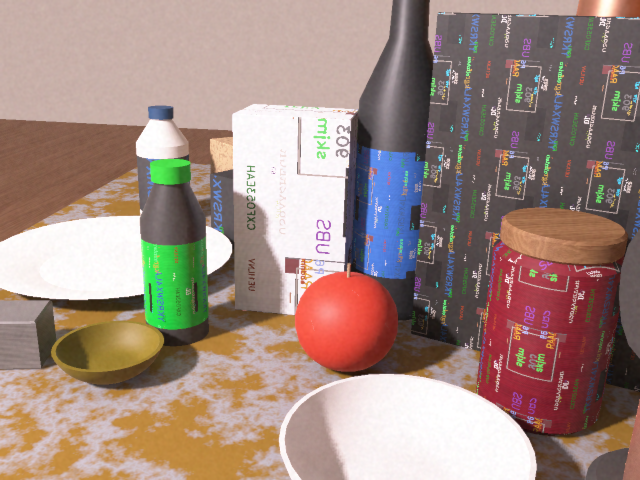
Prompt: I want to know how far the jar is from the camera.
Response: ~390 millimetres

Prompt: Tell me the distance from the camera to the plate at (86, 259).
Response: ~683 millimetres

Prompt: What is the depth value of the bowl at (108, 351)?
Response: ~499 millimetres

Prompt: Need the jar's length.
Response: ~147 millimetres

